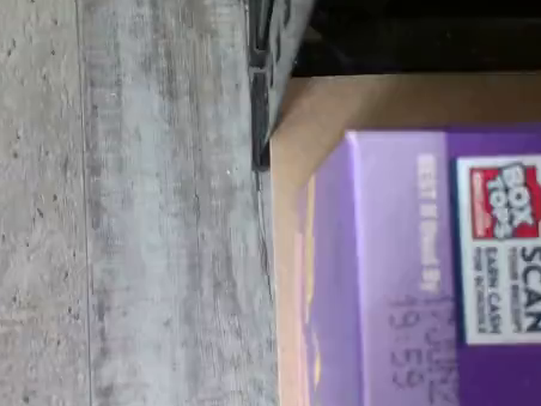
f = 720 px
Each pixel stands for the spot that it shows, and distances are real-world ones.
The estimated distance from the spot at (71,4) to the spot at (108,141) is 3 inches.
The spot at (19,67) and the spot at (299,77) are 6 inches apart.
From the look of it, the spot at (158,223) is 14 inches from the camera.
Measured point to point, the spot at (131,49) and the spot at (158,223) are 4 inches apart.
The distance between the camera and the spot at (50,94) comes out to 14 inches.
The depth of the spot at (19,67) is 14 inches.
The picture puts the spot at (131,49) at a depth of 15 inches.
